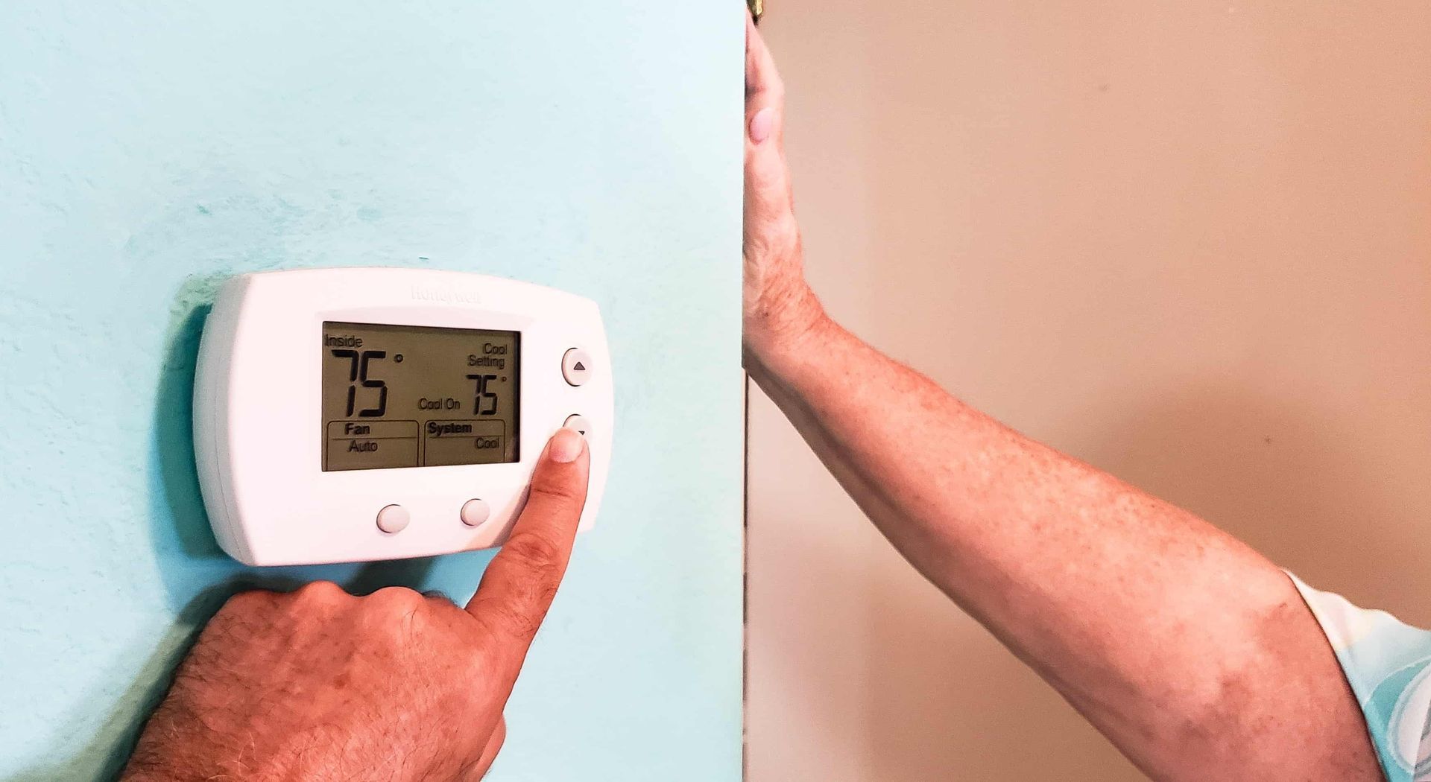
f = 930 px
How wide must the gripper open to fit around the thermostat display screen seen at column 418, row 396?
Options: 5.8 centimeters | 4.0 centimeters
5.8 centimeters
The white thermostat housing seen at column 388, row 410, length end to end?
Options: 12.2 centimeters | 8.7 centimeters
12.2 centimeters
